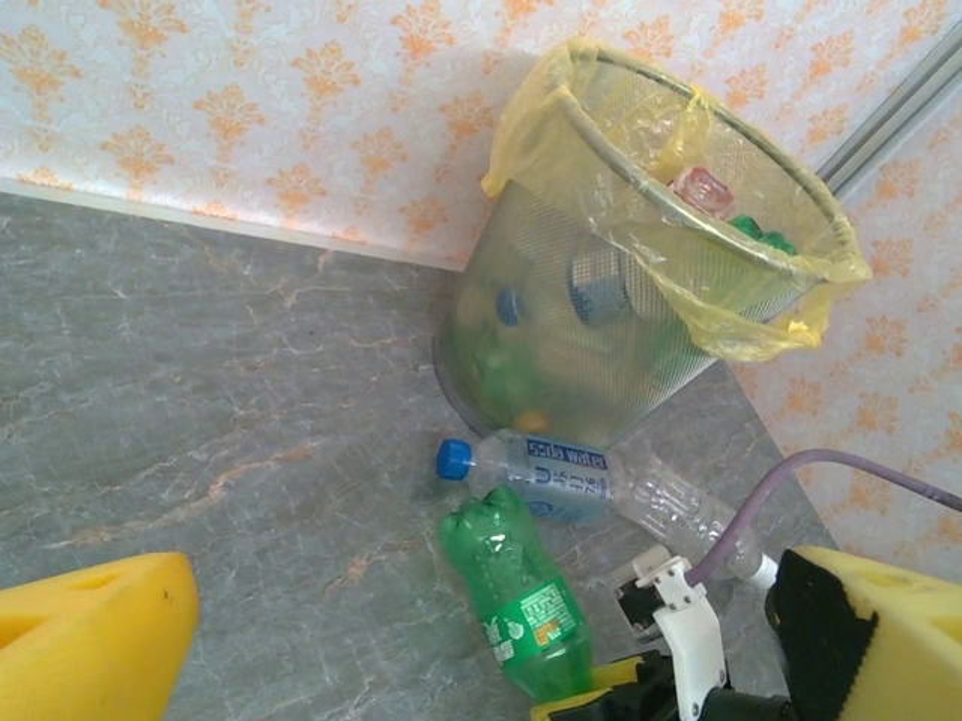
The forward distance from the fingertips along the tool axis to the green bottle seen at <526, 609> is 18.2 centimeters.
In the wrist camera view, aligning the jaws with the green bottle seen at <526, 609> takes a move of 2.8 centimeters to the right and 21.3 centimeters down.
